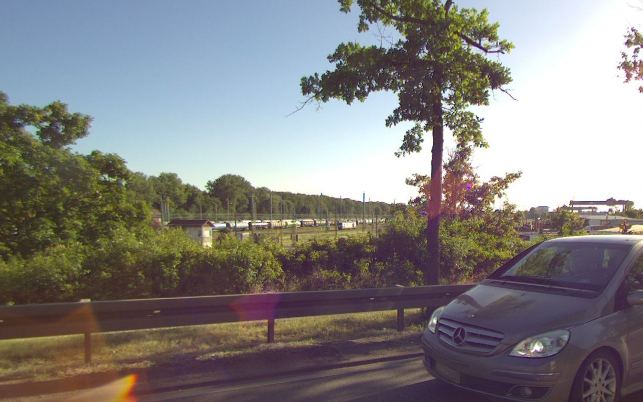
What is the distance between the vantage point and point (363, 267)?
11116 millimetres

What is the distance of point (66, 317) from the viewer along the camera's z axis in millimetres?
4810

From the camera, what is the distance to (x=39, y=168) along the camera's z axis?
44.6ft

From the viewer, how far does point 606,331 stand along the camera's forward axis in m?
3.93

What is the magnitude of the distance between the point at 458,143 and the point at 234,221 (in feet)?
206

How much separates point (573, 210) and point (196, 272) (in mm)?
20759

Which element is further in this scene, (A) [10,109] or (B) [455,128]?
(A) [10,109]

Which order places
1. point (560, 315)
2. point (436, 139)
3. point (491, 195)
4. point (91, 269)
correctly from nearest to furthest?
point (560, 315)
point (436, 139)
point (91, 269)
point (491, 195)

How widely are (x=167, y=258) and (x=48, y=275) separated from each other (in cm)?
187

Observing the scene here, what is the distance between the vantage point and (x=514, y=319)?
15.1 ft

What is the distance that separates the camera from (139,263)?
945 centimetres

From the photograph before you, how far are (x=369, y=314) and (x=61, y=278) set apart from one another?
17.6 ft

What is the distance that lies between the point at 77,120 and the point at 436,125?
39.3 ft

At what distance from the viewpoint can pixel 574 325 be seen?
409cm

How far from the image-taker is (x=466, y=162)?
15405 millimetres

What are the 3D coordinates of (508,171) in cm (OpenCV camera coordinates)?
(647, -100, 1581)

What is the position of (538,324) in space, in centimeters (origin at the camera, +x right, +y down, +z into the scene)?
(215, 117, 438)

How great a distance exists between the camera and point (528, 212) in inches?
594

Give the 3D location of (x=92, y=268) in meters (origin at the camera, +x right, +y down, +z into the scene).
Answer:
(-4.20, 1.23, 9.20)

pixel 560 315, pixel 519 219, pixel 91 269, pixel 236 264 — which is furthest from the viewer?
pixel 519 219

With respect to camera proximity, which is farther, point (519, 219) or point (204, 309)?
point (519, 219)

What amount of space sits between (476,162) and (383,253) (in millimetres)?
6208

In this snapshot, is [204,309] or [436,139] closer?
[204,309]
